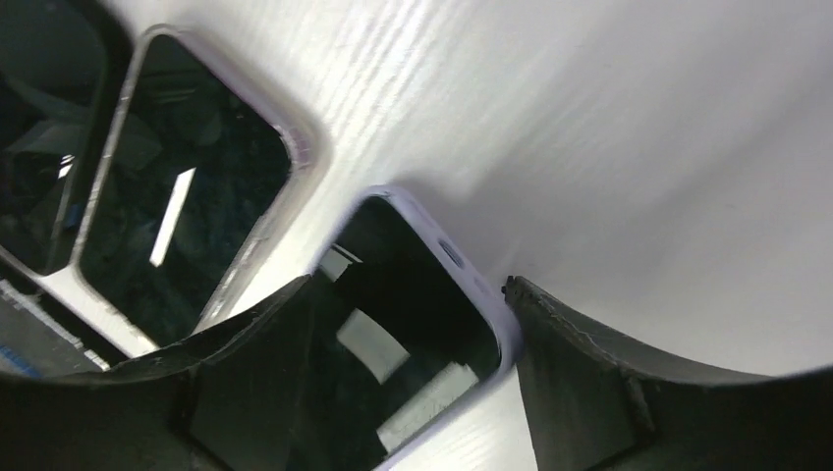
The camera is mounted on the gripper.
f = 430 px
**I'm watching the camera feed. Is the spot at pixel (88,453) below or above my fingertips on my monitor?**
Below.

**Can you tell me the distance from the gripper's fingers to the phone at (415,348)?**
2.2 cm.

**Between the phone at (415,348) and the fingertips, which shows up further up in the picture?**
The fingertips.

